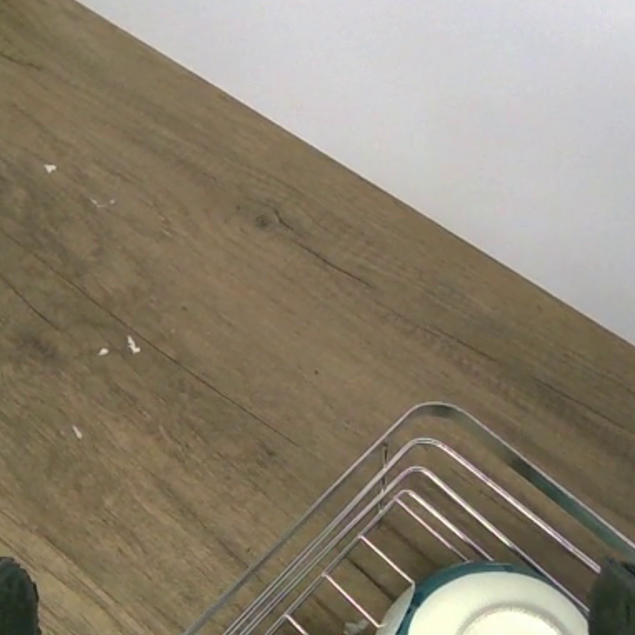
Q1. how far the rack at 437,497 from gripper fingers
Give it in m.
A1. It measures 0.329 metres.

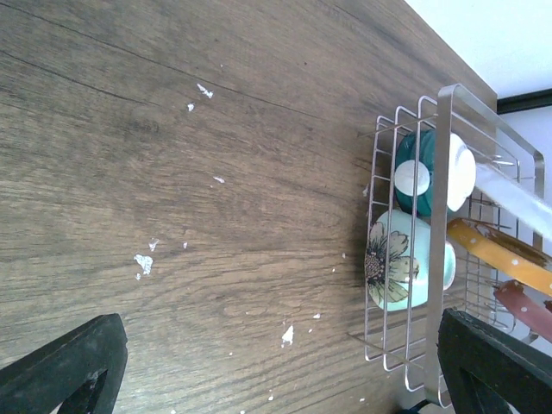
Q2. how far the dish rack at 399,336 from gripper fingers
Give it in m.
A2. It measures 0.439 metres.

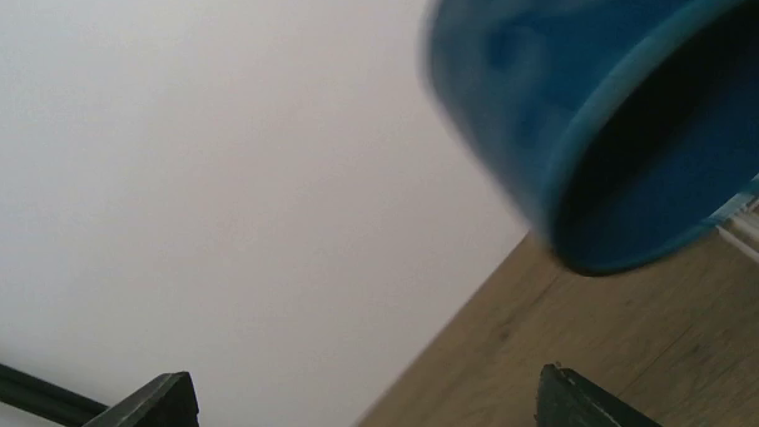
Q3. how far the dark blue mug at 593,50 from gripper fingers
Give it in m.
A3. It measures 0.081 metres.

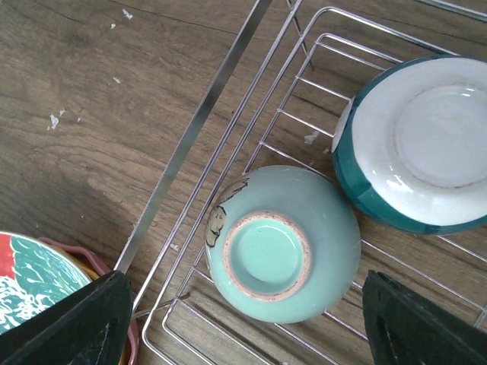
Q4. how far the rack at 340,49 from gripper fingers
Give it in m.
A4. It measures 0.236 metres.

